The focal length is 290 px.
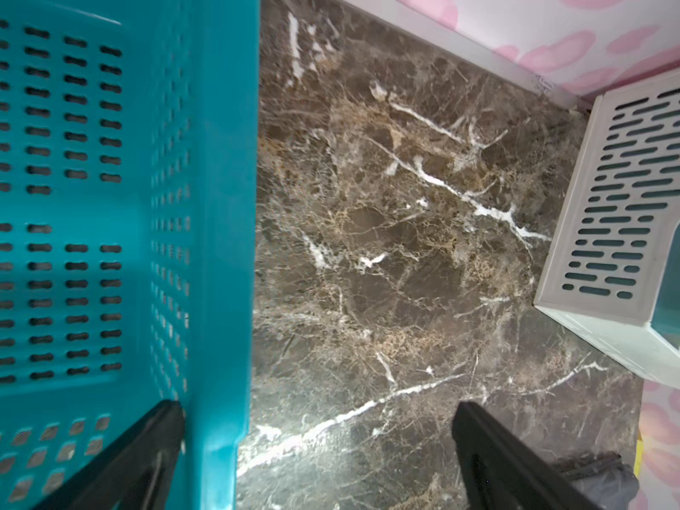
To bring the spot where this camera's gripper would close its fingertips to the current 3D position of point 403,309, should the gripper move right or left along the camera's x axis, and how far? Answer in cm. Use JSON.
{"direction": "right", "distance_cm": 6.0}

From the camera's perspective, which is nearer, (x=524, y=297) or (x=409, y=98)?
(x=409, y=98)

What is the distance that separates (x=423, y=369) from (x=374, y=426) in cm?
6.4

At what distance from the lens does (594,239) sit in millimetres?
318

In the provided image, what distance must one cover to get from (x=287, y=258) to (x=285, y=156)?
0.213ft

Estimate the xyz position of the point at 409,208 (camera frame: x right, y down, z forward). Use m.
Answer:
(0.057, -0.036, 0.245)

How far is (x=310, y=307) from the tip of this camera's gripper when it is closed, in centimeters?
11.4

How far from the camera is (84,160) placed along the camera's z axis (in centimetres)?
14.2

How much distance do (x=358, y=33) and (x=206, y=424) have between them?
9.66 inches

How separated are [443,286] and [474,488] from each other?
0.19 m

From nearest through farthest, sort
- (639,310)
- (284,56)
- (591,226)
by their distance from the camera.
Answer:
(284,56) → (639,310) → (591,226)

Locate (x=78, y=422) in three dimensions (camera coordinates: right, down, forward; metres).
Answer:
(-0.129, 0.077, 0.131)

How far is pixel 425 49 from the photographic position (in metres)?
0.24

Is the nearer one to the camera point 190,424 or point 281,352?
point 190,424

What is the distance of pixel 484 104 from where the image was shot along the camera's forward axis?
280 mm

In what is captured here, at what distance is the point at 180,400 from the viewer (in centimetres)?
9.8

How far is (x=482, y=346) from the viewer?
0.30 m

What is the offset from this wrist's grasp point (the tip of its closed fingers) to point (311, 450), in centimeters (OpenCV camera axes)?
(-1.5, 8.8, 12.0)

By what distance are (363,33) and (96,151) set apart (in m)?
0.19

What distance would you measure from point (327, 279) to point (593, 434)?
0.47 meters

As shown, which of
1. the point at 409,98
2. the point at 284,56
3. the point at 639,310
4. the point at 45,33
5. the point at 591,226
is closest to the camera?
the point at 45,33

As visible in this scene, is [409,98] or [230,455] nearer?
[230,455]

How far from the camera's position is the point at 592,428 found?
1.391 feet

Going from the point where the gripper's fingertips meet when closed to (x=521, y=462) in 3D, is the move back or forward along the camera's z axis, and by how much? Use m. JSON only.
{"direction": "back", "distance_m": 0.023}

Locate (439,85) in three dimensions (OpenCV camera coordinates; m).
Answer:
(0.085, -0.137, 0.253)

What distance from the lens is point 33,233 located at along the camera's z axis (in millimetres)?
133

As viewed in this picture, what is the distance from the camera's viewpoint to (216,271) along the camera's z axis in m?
0.08
